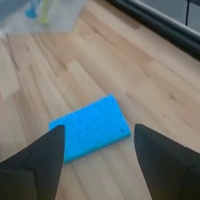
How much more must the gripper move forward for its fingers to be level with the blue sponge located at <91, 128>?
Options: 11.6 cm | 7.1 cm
11.6 cm
